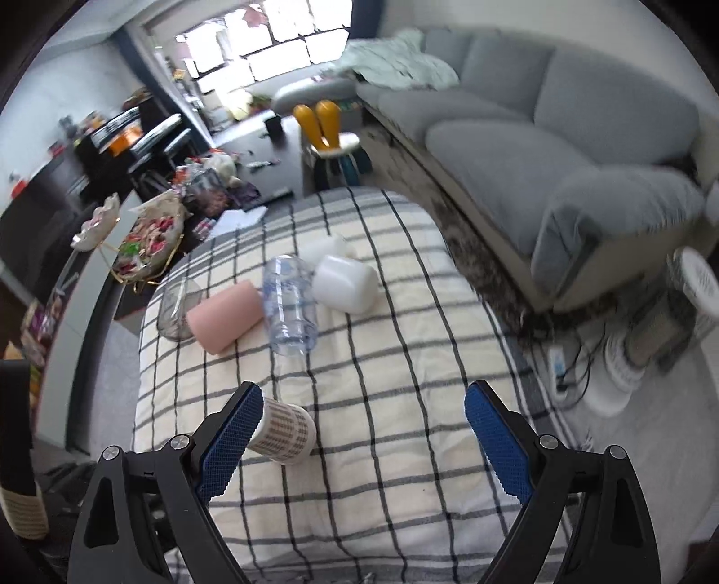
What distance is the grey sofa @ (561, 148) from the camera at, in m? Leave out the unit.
0.705

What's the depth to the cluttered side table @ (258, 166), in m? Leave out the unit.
0.927

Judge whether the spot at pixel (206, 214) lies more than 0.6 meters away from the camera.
yes

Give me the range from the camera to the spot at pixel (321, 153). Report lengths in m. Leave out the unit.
1.208

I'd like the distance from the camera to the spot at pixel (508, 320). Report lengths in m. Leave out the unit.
0.831

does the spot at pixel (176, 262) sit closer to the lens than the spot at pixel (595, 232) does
no

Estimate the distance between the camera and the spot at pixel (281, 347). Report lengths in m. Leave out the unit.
0.320

